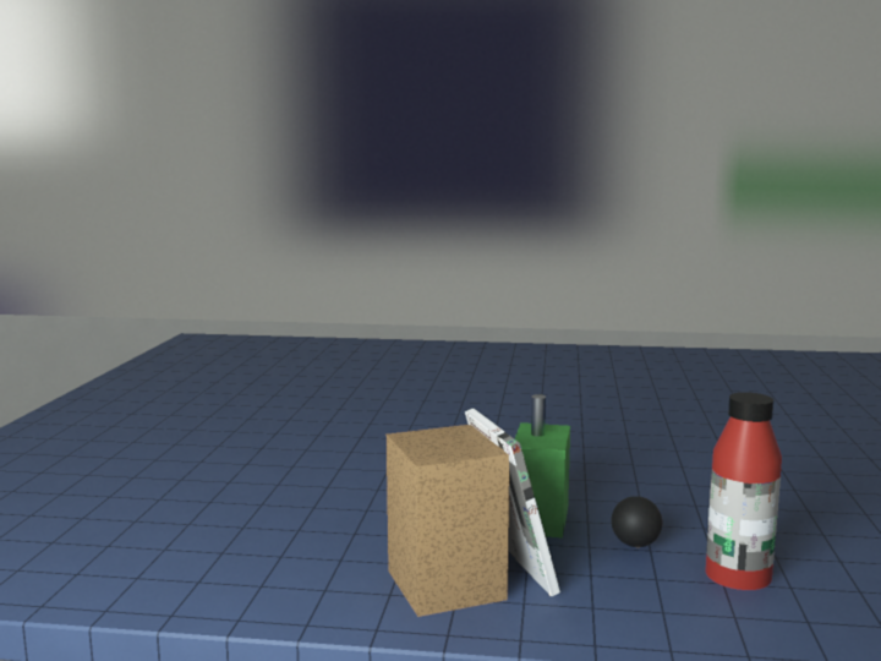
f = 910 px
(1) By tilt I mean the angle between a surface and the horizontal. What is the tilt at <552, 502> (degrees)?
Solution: Approx. 90 degrees.
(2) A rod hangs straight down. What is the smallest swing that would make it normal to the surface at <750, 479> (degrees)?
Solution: Approx. 89 degrees.
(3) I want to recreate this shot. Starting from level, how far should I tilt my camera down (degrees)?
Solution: Approx. 12 degrees.
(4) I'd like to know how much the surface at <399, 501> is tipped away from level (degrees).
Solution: Approx. 90 degrees.
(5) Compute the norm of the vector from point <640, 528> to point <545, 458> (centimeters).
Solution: Approx. 9 centimeters.
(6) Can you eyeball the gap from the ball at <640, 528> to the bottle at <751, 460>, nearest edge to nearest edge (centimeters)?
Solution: Approx. 4 centimeters.
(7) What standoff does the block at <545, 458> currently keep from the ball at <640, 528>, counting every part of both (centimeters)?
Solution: Approx. 4 centimeters.
